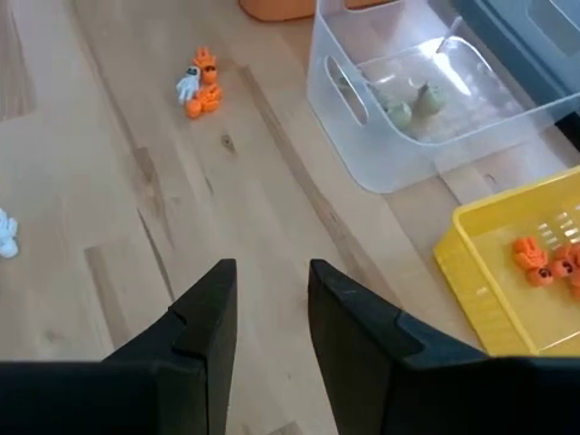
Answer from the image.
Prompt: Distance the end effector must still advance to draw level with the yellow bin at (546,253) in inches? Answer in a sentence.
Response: The fingertips would draw level with the yellow bin at (546,253) after a forward move of 6.4 inches.

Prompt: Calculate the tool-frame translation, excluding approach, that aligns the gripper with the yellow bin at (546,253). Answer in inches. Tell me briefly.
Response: It's 8.4 inches right and 2.8 inches down.

